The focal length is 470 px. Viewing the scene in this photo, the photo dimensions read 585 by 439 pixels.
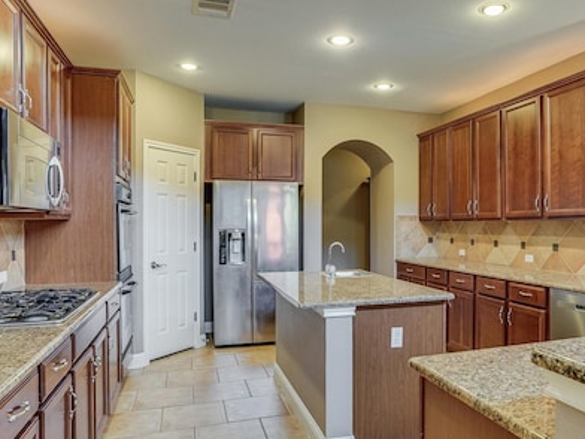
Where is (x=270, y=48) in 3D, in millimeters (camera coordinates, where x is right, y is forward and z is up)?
(-153, 3879, 1366)

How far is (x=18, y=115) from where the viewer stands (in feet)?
7.63

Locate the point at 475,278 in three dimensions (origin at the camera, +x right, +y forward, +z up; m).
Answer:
(1.68, 4.14, -0.54)

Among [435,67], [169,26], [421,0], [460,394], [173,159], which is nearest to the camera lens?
[460,394]

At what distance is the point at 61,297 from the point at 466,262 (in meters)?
3.99

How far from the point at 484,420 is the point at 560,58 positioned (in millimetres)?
3745

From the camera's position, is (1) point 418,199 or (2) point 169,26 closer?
(2) point 169,26

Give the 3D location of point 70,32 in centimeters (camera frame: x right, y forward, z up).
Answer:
(-156, 369, 134)

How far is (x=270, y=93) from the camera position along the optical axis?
522 centimetres

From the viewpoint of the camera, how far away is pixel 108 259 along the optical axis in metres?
3.64

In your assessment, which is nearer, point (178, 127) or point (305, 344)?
point (305, 344)

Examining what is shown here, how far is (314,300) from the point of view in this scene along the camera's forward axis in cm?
264

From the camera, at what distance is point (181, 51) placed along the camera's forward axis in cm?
404

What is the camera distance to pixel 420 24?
3284 mm

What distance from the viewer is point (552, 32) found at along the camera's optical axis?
10.7 ft

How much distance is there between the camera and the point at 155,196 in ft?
15.6

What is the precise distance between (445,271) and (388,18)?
249cm

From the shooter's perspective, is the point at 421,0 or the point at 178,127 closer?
the point at 421,0

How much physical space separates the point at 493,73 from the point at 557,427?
420 cm

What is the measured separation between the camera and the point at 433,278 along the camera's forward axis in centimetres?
485

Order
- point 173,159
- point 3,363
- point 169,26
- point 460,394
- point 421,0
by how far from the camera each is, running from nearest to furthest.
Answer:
point 460,394 → point 3,363 → point 421,0 → point 169,26 → point 173,159

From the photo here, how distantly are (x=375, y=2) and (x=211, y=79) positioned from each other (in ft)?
7.33

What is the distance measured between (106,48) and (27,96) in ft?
5.18
